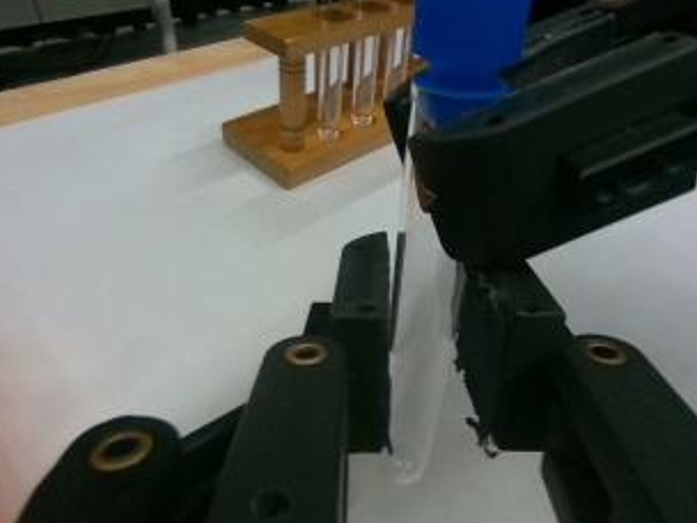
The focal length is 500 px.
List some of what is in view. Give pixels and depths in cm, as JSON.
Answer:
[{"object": "blue-capped tube", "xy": [425, 294], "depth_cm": 8.3}]

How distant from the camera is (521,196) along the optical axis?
68 mm

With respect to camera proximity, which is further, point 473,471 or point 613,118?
point 473,471

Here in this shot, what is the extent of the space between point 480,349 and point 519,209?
0.080 ft

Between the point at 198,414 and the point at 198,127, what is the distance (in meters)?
0.217

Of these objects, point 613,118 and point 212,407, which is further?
point 212,407

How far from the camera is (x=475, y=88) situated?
0.075 meters

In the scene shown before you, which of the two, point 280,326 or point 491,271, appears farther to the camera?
point 280,326

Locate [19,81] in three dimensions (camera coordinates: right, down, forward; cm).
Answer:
(-106.2, -58.4, 166.8)

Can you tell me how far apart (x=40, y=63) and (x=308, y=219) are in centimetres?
194.0

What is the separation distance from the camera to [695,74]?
0.198 feet

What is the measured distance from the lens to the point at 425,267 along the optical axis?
0.080 m

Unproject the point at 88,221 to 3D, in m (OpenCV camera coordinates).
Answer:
(-0.135, -0.021, 0.266)

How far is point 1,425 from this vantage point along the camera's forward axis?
184 mm

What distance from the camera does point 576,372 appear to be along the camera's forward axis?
0.065m

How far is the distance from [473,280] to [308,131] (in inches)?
10.00

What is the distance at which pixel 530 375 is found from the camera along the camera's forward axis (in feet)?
0.242

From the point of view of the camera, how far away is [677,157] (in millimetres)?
64
